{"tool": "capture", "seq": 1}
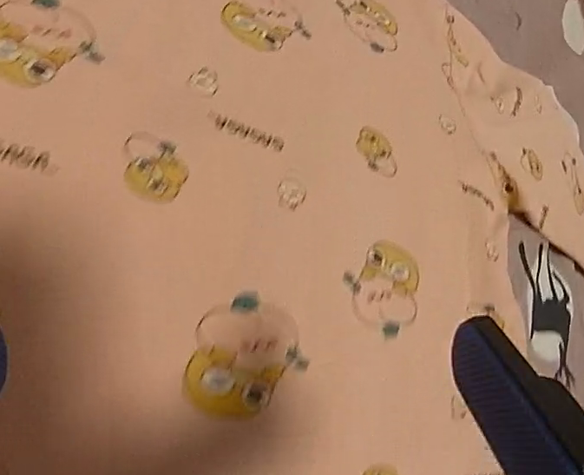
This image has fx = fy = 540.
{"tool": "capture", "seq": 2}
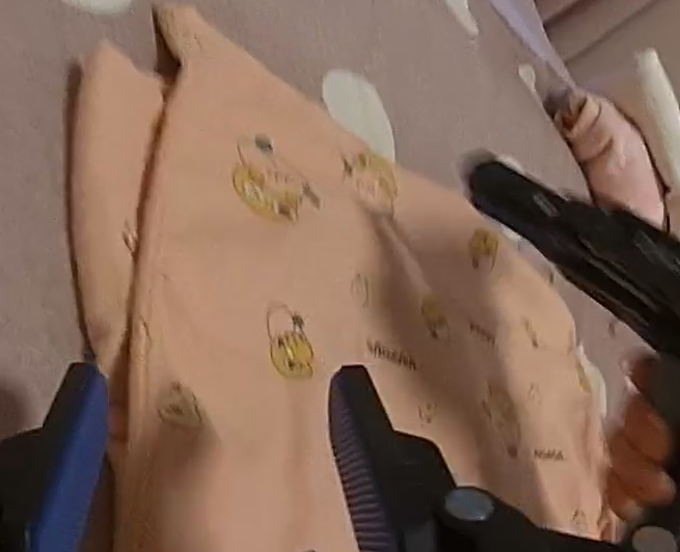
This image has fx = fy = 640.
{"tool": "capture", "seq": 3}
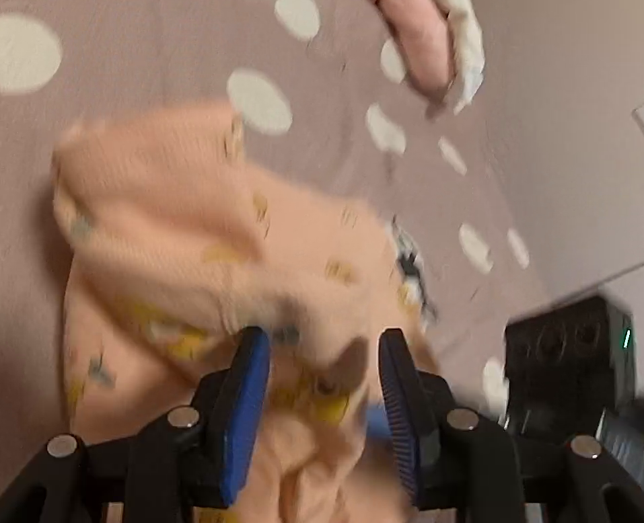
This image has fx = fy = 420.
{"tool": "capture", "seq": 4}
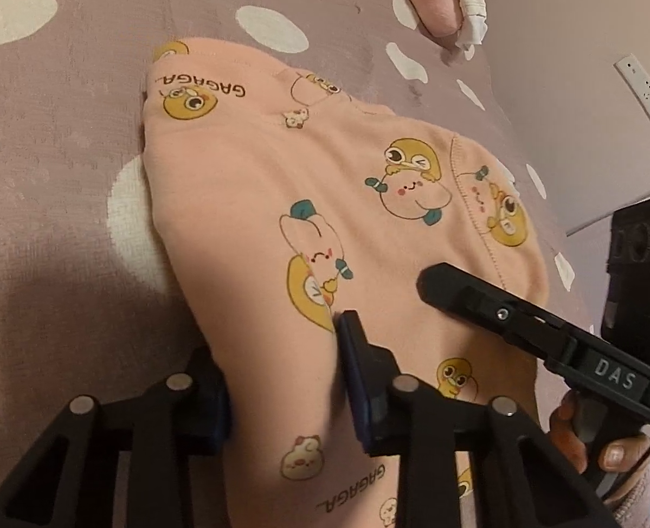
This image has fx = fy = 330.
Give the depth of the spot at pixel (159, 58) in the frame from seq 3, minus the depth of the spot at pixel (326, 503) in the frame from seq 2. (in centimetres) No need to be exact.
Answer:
5 cm
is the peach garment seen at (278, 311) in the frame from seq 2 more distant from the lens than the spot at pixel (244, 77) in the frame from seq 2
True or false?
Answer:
False
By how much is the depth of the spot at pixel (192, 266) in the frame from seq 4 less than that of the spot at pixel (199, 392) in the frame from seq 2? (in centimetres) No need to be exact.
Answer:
9 cm
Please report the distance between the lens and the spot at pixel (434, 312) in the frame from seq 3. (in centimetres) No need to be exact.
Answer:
About 36 cm
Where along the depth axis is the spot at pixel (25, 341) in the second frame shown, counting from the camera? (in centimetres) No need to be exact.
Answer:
About 15 cm
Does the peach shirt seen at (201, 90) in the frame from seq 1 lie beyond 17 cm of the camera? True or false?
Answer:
True
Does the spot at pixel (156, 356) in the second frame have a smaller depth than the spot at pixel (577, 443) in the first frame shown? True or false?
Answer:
False
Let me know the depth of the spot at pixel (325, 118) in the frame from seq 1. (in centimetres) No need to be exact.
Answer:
About 25 cm
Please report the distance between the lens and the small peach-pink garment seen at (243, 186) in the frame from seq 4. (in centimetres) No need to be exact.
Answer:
About 11 cm
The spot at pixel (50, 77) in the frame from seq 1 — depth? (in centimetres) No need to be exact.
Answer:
About 17 cm
